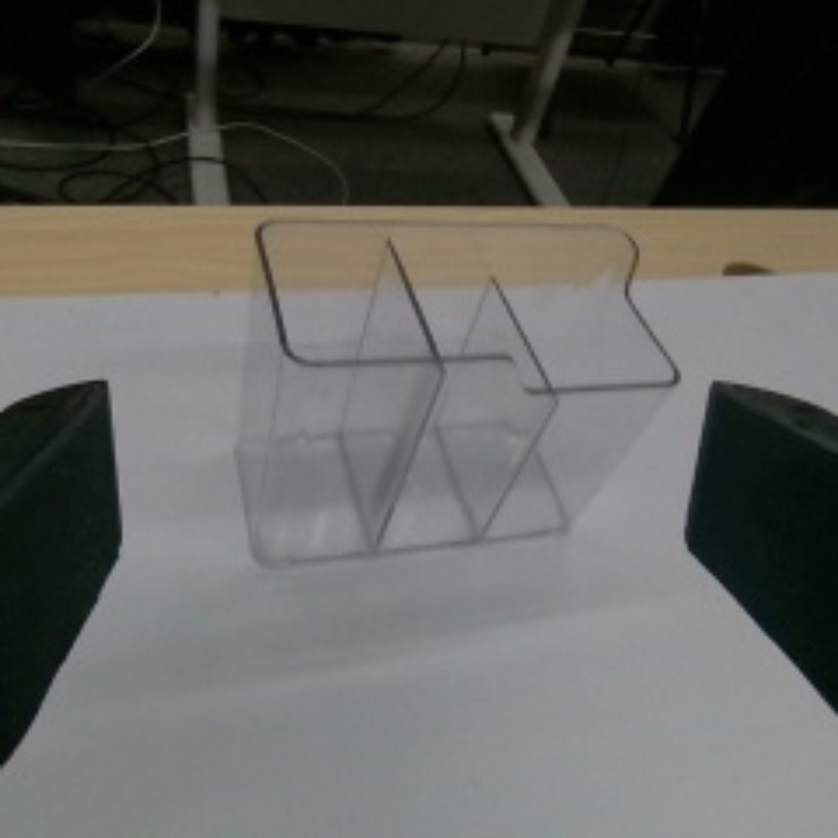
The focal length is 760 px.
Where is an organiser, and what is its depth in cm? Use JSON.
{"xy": [462, 375], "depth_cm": 21.3}
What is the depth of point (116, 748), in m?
0.22
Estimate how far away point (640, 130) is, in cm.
195.9
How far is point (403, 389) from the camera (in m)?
0.21
